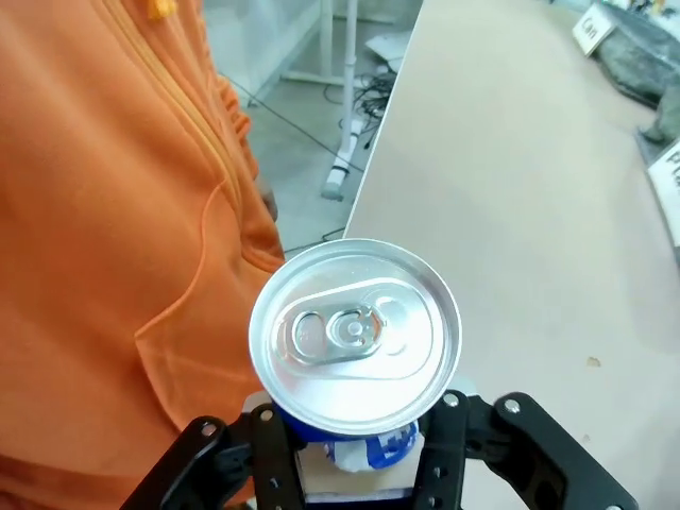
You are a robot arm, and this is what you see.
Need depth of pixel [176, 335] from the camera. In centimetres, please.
Approximately 16.3 cm.
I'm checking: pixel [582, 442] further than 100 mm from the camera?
yes
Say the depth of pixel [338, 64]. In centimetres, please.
198.6 cm.
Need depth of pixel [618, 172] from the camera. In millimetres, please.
322 mm from the camera.
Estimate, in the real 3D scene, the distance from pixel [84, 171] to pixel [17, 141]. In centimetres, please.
Just about 3.1 cm.
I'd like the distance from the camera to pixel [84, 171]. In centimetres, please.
11.9 cm, roughly.
